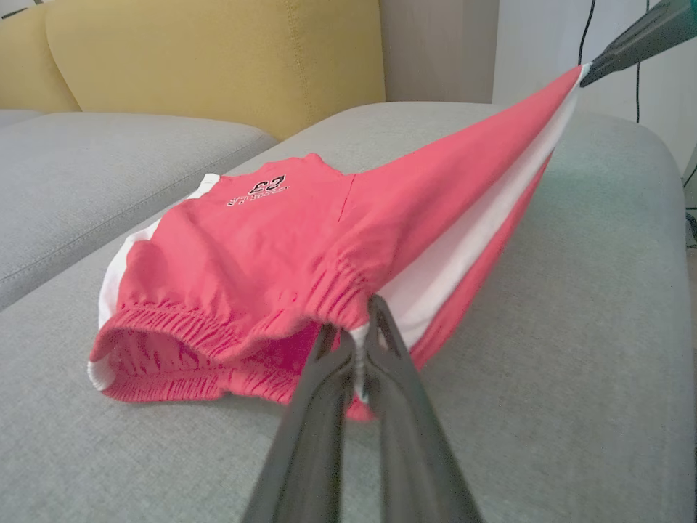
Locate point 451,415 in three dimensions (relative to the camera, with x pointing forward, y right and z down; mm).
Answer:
(170, 51, 76)

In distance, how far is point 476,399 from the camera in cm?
17.6

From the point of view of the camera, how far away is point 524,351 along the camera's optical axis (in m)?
0.196

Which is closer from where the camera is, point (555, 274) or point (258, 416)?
point (258, 416)

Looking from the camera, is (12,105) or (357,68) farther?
(12,105)

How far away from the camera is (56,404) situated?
19.5 cm

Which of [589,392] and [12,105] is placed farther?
[12,105]

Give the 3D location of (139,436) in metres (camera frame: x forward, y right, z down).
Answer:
(0.172, -0.104, 0.087)

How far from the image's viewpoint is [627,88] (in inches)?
32.74

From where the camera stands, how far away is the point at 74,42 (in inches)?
41.93

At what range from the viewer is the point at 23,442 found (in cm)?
17.8

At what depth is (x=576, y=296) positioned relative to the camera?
0.746ft

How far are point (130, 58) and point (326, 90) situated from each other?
1.955 ft

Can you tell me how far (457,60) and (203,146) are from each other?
0.575m

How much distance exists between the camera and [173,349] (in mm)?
190

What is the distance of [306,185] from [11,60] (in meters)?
1.795

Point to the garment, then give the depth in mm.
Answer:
[241,255], 250 mm

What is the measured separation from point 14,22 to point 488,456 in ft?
6.335
